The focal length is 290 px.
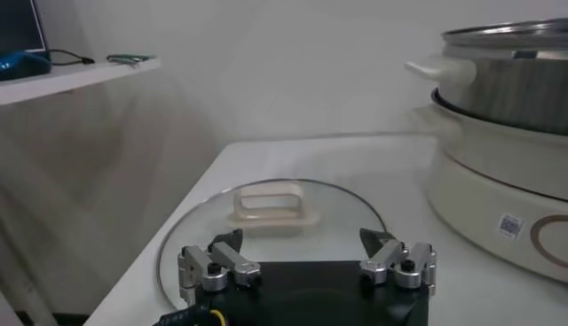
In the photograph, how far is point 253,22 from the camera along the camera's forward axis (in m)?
0.602

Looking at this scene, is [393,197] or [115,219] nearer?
[393,197]

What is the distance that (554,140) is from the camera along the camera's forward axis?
224mm

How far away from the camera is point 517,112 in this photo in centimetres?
24.1

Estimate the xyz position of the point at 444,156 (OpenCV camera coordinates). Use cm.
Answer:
(18.6, -1.1, 34.2)

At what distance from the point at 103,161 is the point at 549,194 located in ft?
2.983

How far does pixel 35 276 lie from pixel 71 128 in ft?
2.153

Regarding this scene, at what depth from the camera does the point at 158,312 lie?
0.936 ft

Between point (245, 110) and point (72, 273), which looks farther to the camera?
point (72, 273)

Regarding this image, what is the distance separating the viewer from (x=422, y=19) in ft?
1.832

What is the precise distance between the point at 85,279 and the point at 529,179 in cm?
124.7

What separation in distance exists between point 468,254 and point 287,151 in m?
0.384

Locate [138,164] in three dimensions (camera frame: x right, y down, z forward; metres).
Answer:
(-0.400, -0.004, 0.781)

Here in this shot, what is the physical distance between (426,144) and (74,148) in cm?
88.4

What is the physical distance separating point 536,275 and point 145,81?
76.8 centimetres

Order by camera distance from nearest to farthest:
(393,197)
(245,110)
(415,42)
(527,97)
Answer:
(527,97) → (393,197) → (415,42) → (245,110)

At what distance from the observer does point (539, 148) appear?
0.236m

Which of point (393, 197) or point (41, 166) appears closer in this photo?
point (393, 197)

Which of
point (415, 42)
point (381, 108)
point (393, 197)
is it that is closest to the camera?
point (393, 197)

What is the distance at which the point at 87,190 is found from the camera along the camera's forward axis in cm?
83.7

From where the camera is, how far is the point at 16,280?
1020mm

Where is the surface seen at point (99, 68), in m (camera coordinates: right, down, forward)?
(-0.276, -0.143, 0.427)

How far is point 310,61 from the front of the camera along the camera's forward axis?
0.619 m
